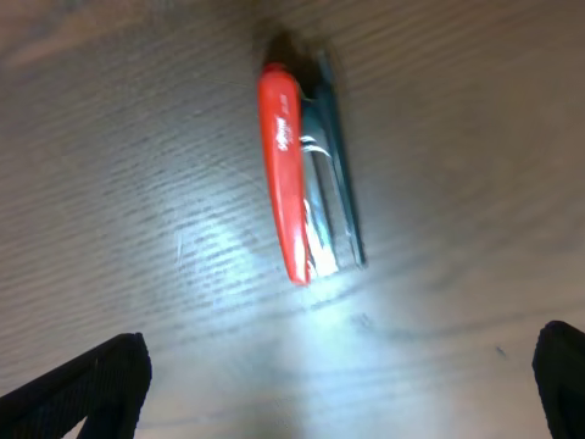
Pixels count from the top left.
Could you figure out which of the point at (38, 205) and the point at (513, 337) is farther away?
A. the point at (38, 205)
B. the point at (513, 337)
B
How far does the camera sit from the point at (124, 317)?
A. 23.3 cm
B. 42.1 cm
A
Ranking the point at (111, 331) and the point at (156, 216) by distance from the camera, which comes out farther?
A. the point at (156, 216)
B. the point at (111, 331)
B
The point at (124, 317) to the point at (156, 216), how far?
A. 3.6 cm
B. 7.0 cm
B
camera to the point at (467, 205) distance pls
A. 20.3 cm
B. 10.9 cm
A
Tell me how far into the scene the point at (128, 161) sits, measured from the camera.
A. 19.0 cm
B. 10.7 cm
A
